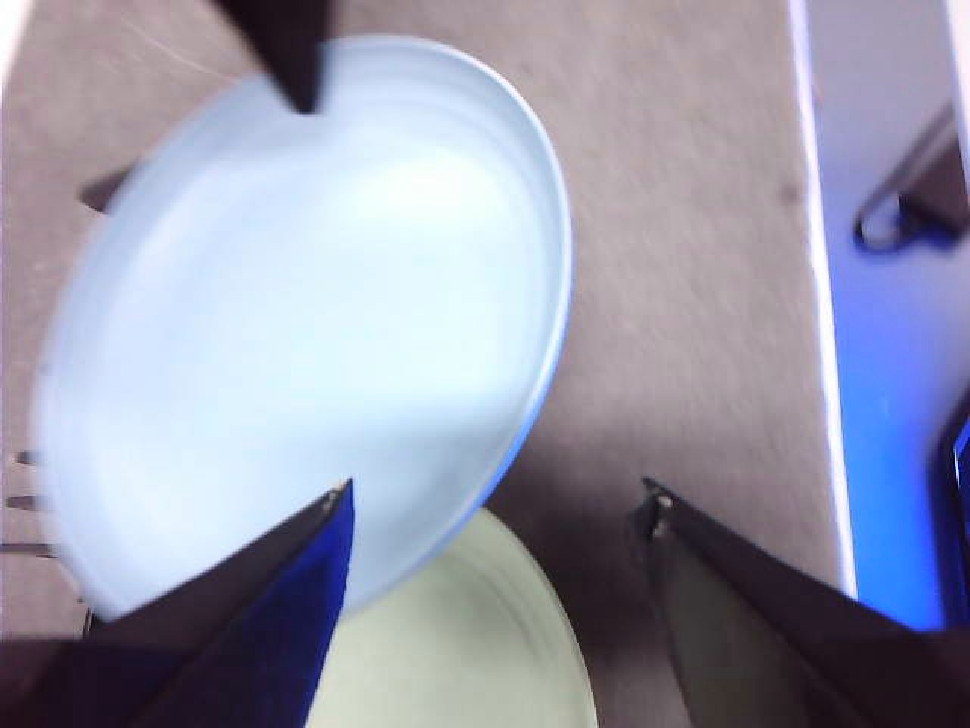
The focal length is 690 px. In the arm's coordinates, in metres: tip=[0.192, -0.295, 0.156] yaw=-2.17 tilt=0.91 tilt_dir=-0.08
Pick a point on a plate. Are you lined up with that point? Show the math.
Plate: at (319, 299)
Spot straight below the gripper: (718, 572)
Error right in the picture ~ -0.105 m
Error up in the picture ~ 0.095 m
Picture right, in the arm's axes = (cos(yaw), sin(yaw)) = (cos(-2.17), sin(-2.17)) = (-0.564, -0.826)
Picture up, in the arm's axes = (-sin(yaw), cos(yaw)) = (0.826, -0.564)
Move = error right * picture right + error up * picture up = -0.105 * (-0.564, -0.826) + 0.095 * (0.826, -0.564) = (0.138, 0.033) m
Goal = tip + move = (0.192, -0.295) + (0.138, 0.033) = (0.330, -0.262) m
Distance to move = sqrt(0.138**2 + 0.033**2) = 0.142 m
Lined up (within 0.02 m)? 0.142 >= 0.02, so no
